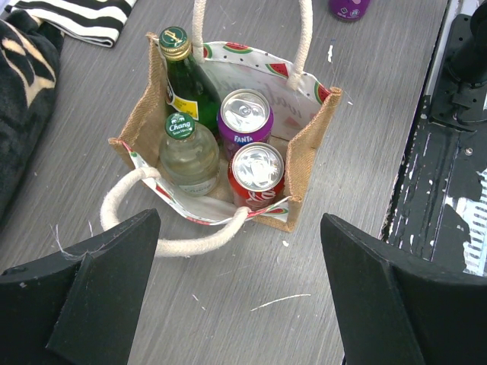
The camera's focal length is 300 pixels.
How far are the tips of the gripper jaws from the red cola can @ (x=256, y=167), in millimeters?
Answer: about 162mm
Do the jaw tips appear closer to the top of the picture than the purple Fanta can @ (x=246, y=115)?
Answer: no
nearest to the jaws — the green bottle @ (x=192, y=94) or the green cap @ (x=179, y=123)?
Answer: the green cap
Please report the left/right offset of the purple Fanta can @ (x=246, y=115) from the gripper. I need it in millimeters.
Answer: right: 5mm
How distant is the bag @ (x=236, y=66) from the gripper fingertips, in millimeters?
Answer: about 239mm
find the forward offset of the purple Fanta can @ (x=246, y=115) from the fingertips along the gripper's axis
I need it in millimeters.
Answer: about 181mm
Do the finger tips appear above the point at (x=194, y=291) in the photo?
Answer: yes
